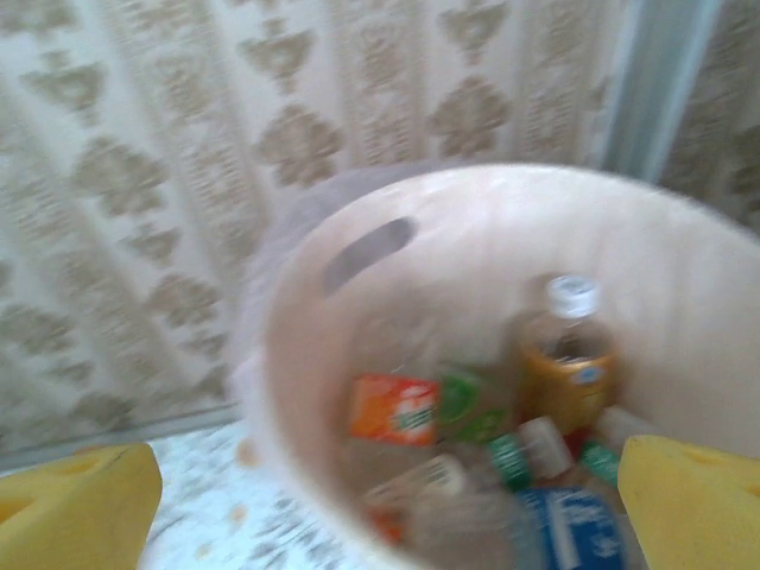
<question>tcp to the cream bin seen at <392, 238> along the approach axis, how far
1) 15 centimetres 2) 24 centimetres</question>
<answer>2</answer>
<question>Is the gripper's aim off the cream bin seen at <392, 238> by no more than 1.7 centimetres?
1) No 2) Yes</question>
<answer>1</answer>
